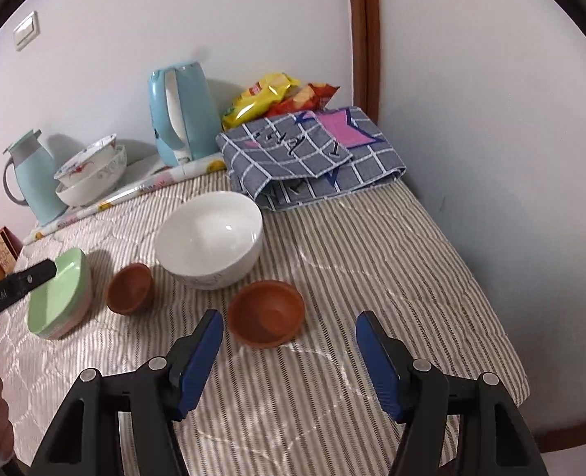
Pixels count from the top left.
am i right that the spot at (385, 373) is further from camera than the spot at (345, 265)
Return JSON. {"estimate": false}
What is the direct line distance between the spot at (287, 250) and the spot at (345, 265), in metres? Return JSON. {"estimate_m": 0.071}
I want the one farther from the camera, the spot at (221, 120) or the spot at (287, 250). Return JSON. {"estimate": "spot at (221, 120)"}
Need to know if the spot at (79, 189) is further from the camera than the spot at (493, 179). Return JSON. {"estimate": true}
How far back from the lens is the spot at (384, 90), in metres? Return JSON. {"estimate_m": 0.516}
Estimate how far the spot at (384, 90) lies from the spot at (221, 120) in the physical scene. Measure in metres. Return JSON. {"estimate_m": 0.392}
